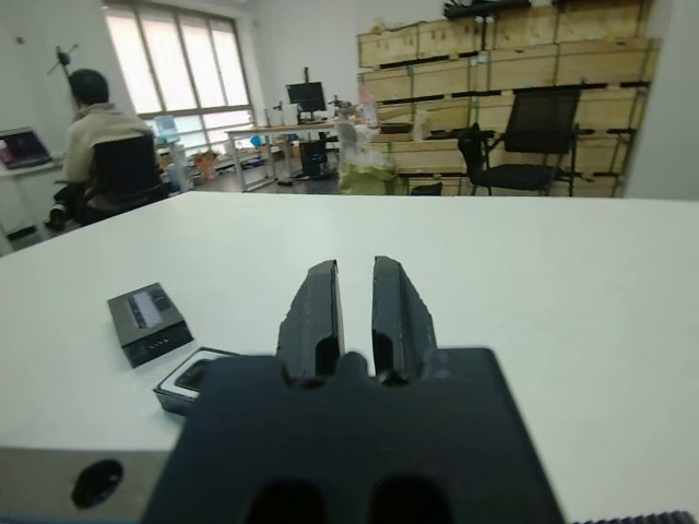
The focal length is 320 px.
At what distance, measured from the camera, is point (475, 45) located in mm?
2414

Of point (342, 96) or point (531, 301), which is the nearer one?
point (531, 301)

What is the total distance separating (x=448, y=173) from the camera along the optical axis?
249.1 cm

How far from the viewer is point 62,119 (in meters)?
2.81

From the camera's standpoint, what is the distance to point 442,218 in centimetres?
55.5

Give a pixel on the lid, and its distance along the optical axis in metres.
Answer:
(150, 319), 0.308 metres

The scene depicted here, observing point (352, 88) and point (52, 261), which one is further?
point (352, 88)

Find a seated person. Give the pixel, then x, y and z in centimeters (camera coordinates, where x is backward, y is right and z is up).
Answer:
[97, 126], at (-174.2, -143.9, 84.3)

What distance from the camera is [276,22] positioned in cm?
408.0

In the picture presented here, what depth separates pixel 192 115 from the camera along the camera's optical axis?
14.042 ft

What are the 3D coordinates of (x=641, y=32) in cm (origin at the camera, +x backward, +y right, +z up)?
(-199.9, 181.6, 160.6)

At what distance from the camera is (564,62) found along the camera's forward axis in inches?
82.96

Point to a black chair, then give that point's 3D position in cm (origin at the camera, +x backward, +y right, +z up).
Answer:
(523, 142), at (-219.2, 110.1, 93.3)

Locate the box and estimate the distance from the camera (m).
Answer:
(189, 379), 0.239 m

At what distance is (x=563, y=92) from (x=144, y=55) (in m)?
4.32

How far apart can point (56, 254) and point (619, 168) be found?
9.586ft

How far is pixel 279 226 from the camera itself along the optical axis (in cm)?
60.7

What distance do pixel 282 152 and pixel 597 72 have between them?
3396mm

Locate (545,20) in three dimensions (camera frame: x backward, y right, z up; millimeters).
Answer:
(-2205, 1282, 1808)

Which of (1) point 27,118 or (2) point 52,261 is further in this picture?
(1) point 27,118

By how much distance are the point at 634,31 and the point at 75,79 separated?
333.3cm
